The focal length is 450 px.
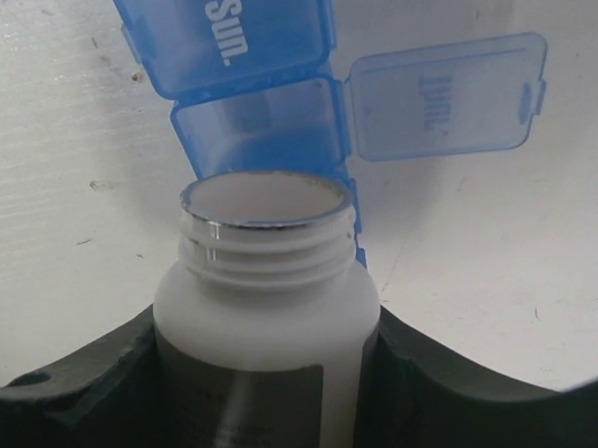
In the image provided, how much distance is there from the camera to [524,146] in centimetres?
13.9

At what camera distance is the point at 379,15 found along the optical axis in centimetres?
10.9

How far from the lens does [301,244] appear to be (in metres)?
0.081

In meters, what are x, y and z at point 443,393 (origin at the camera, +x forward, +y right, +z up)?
(0.065, 0.021, -0.024)

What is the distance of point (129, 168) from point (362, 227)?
3.18 inches

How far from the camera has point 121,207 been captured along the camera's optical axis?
0.485 feet

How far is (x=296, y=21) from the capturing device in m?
0.087

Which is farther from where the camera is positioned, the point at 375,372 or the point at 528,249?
the point at 528,249

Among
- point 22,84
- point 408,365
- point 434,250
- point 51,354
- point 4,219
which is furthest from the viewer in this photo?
point 51,354

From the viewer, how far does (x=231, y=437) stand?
87 mm

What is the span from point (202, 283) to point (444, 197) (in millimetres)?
97

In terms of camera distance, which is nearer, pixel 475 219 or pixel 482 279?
pixel 475 219

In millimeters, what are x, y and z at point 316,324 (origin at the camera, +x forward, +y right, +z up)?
(83, 3, -19)

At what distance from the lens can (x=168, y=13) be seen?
0.084 meters

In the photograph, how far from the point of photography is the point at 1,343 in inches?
8.12

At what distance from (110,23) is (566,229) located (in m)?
0.163

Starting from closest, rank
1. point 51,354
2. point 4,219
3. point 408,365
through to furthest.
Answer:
point 408,365, point 4,219, point 51,354

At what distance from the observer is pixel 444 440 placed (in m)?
0.064

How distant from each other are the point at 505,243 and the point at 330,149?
96 millimetres

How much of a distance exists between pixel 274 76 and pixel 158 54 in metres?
0.024

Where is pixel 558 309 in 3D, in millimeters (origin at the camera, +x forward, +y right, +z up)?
(207, 117, -39)
